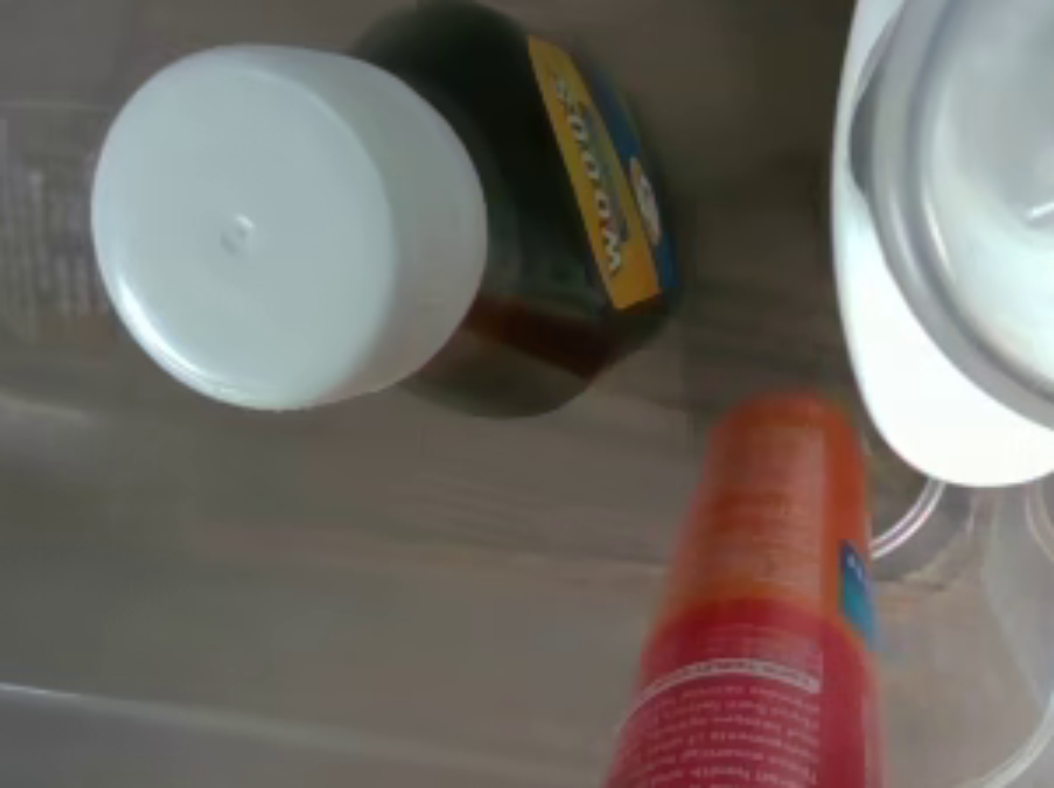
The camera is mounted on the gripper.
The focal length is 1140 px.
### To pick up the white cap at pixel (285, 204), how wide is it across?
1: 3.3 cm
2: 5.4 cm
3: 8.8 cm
1

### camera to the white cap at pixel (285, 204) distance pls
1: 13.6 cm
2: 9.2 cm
2

